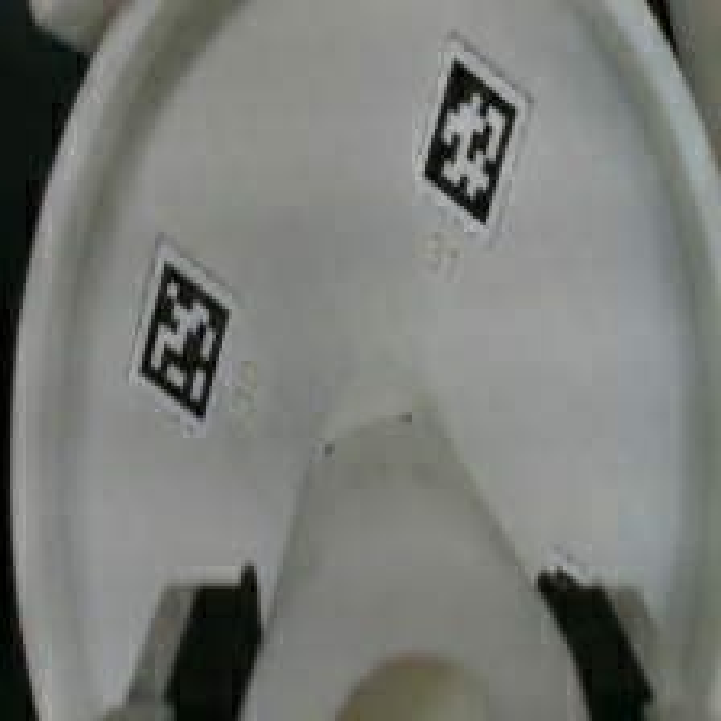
### Can you tell how far point [609, 545] is from the camera?
5.8 inches

### how far is point [300, 65] from the disc at [323, 194] in real life
0.8 inches

### Any idea how far point [123, 674] is from point [671, 442]?
6.5 inches

### How far from point [609, 545] is point [27, 526]?
6.5 inches

### Range to the disc at [323, 194]?
5.7 inches

### Let me know the depth of point [371, 181].
5.7 inches

